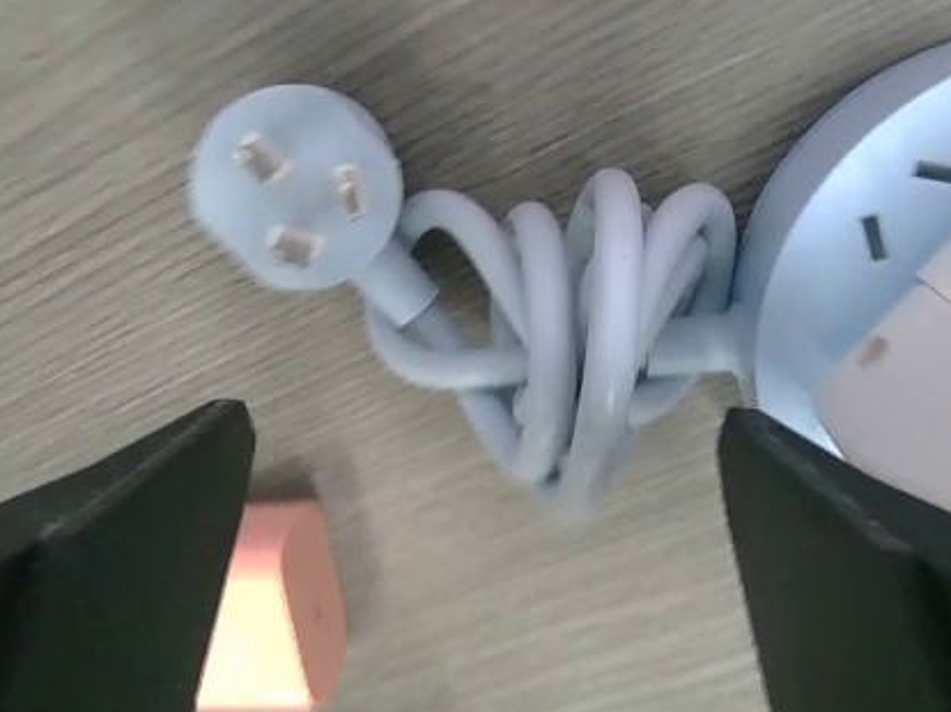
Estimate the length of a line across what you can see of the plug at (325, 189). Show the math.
Real size ≈ 3.4 cm
Opposite edges: (296, 287), (352, 102)
Size in the image = √((352 − 296)² + (287 − 102)²) = 193 px
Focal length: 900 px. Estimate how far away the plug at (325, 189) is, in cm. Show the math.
Depth = focal length × real size / size in the image = 900 × 3.4 / 193 = 15.9 cm
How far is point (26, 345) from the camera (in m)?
0.202
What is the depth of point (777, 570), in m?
0.120
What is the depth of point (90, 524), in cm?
9.4
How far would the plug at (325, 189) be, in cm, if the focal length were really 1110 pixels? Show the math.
Depth = focal length × real size / size in the image = 1110 × 3.4 / 193 = 19.6 cm
